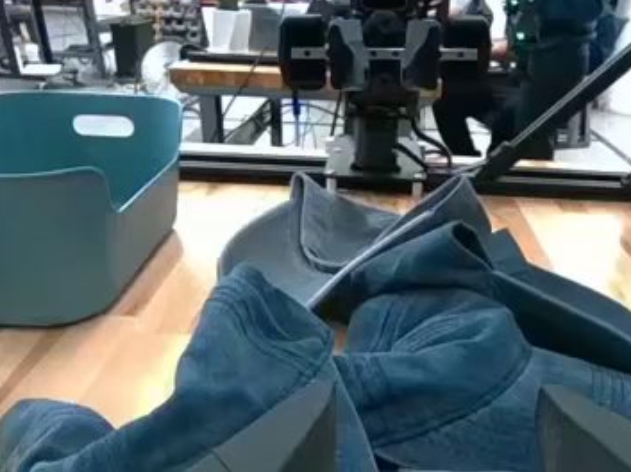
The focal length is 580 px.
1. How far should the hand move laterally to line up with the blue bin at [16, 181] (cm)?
left: 24.4
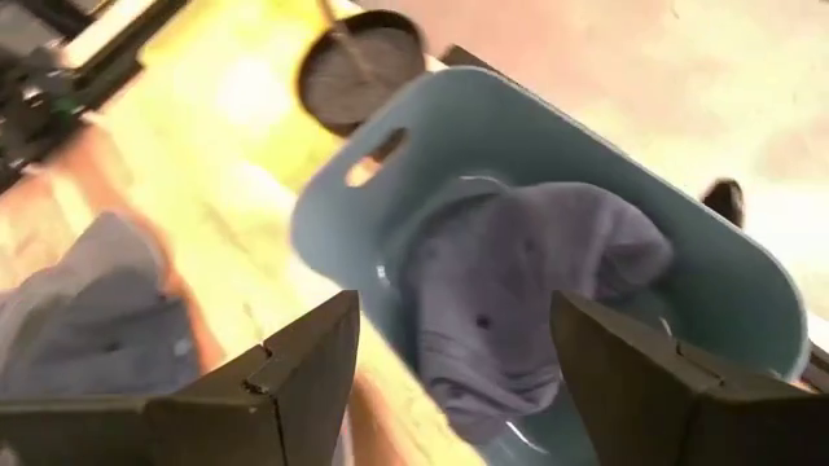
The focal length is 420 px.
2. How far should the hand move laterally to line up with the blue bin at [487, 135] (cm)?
right: 4.1
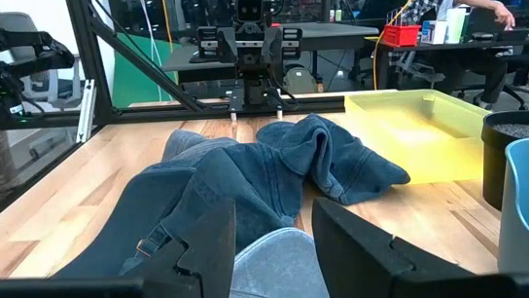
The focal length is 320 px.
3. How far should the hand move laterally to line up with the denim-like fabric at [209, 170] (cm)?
left: 4.8
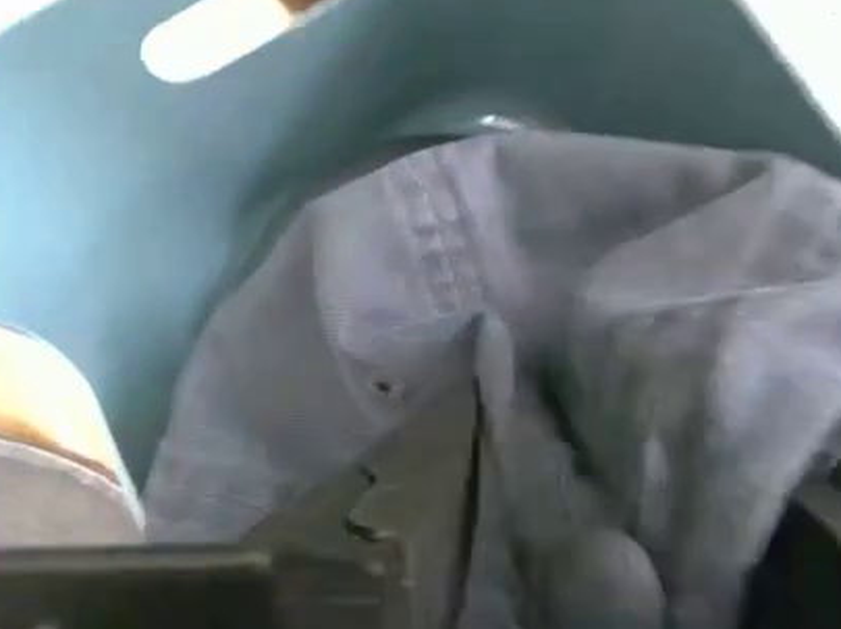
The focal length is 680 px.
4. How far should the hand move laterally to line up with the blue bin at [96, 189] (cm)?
left: 12.8
